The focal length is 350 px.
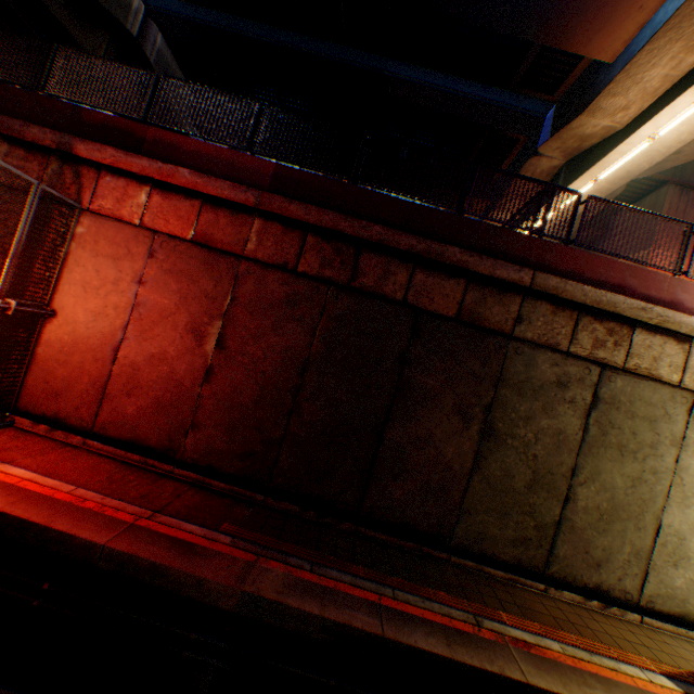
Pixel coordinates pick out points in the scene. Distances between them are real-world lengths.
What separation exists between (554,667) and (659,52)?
13.5 m

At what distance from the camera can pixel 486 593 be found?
6383 mm

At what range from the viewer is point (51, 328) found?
764cm

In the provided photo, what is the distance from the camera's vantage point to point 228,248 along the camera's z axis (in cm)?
759

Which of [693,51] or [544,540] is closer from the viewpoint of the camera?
[544,540]

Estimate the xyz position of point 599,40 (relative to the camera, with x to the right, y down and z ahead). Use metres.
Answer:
(7.02, -8.53, 9.66)

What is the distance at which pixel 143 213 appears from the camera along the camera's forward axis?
7.66 m

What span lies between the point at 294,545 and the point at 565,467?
572cm

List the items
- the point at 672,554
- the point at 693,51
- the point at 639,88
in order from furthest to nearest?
1. the point at 639,88
2. the point at 693,51
3. the point at 672,554

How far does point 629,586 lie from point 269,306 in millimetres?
9562

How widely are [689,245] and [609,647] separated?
684 inches

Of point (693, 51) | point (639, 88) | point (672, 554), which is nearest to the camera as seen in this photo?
point (672, 554)

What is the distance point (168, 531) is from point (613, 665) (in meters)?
7.29

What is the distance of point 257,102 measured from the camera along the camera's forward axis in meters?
7.96

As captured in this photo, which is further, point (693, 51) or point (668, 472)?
point (693, 51)

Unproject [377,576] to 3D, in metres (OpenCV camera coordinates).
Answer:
(0.52, 3.88, 5.88)

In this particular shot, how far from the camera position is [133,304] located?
25.0 feet

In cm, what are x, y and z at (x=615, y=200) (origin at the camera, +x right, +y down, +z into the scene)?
(1422, -779, 1839)

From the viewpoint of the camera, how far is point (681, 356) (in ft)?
24.0

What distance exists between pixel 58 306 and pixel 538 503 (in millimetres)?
11215

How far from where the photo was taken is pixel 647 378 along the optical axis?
24.1 ft

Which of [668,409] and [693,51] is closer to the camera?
[668,409]

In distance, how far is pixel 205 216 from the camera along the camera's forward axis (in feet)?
25.0
